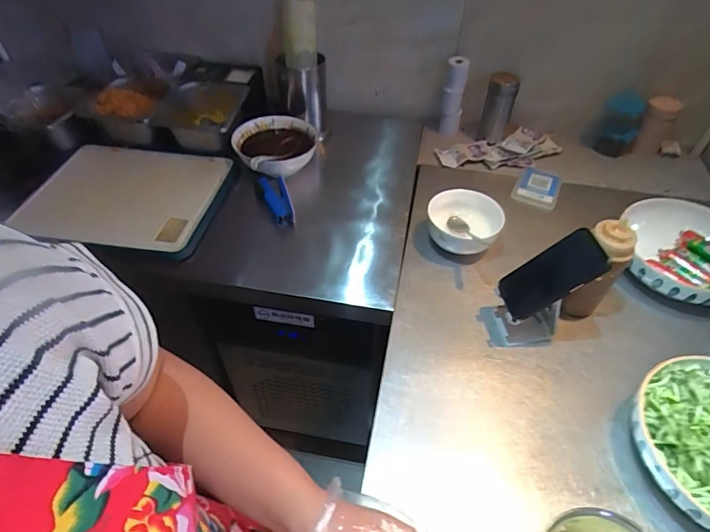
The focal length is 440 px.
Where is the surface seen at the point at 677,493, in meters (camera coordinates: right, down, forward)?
(0.354, 0.250, 0.485)

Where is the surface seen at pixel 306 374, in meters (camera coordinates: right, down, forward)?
(-0.102, 0.229, 0.931)

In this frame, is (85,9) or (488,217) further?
(85,9)

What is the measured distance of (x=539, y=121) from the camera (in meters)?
1.017

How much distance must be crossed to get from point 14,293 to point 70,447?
0.079 metres

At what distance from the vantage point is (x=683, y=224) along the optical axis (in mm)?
789

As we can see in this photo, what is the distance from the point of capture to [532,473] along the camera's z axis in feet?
1.801

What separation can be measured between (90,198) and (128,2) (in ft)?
1.848

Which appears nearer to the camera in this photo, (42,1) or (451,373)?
(451,373)

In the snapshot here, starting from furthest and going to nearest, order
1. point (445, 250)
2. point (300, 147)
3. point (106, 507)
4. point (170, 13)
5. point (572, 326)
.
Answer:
point (170, 13) > point (300, 147) > point (445, 250) > point (572, 326) > point (106, 507)

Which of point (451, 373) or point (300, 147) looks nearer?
point (451, 373)

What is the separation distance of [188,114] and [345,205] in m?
0.425

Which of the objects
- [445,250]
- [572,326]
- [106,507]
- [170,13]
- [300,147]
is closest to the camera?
[106,507]

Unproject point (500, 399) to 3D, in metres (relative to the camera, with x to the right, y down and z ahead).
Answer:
(0.200, 0.184, 0.606)

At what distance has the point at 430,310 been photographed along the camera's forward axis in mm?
726

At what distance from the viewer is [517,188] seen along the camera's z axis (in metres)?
0.946

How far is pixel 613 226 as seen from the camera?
0.612 metres

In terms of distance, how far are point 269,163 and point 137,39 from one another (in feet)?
1.919

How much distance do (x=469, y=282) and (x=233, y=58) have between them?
2.523 ft

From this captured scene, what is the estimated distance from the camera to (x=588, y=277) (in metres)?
0.578

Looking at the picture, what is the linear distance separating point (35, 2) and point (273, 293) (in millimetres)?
1105

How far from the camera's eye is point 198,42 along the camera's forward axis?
1.084 metres

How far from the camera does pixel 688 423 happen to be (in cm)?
53.1
